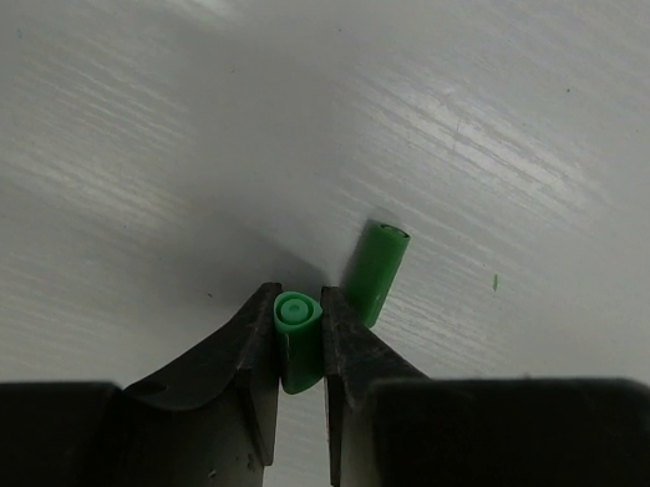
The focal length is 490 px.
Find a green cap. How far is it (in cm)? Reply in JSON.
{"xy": [296, 331], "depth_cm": 11.8}
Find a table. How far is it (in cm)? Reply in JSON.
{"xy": [106, 122], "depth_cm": 12.6}
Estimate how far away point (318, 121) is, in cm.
13.3
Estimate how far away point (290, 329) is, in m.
0.12
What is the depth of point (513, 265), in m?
0.16
